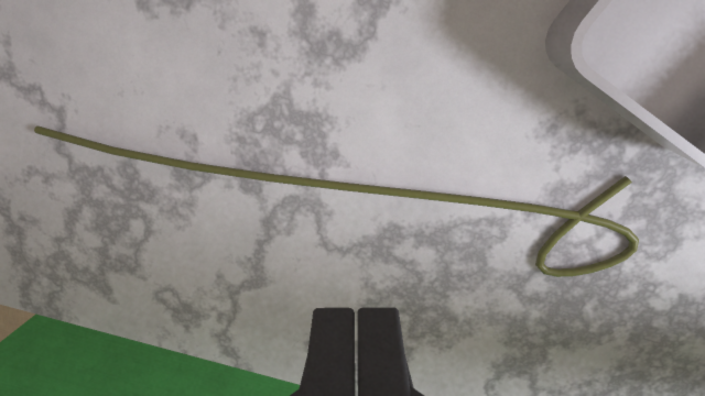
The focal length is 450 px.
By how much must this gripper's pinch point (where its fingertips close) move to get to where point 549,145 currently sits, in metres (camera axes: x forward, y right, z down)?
(0.215, 0.142, -0.074)

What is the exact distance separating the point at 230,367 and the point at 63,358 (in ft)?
0.679

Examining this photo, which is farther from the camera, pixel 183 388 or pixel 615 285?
pixel 183 388

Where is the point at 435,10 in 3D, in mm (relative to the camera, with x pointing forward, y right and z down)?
(304, 56, -127)

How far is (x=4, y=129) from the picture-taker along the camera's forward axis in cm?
37.9

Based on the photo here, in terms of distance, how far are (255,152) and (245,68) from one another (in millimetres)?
64

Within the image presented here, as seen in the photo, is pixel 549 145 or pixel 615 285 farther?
pixel 615 285

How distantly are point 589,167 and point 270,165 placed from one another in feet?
0.792

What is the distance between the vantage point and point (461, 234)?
36.2cm

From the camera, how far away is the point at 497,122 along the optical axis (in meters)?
0.326

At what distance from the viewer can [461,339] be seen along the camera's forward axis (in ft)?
1.311

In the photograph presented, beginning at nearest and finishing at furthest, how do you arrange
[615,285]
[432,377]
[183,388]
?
[615,285] < [432,377] < [183,388]

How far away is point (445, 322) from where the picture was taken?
1.296 ft

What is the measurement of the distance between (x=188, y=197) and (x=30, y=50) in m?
0.163

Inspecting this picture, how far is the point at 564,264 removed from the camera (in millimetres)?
360

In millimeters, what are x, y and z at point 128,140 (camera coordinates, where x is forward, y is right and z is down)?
(368, -183, -47)

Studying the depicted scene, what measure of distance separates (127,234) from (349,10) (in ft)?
0.897

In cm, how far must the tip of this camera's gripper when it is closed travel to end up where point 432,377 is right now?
34.2

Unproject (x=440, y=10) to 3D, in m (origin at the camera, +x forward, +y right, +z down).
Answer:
(0.303, 0.059, -0.126)

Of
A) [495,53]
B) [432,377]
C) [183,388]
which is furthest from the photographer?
[183,388]

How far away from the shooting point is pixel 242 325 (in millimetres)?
424

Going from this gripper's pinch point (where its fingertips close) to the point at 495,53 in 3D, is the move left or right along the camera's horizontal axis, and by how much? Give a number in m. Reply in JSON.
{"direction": "right", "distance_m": 0.097}

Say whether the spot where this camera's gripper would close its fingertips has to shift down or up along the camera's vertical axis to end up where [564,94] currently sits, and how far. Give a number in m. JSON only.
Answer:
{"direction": "up", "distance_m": 0.108}

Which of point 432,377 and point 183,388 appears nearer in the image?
point 432,377

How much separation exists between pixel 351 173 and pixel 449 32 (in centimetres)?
12.4

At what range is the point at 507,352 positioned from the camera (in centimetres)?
39.9

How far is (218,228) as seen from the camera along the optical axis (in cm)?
38.8
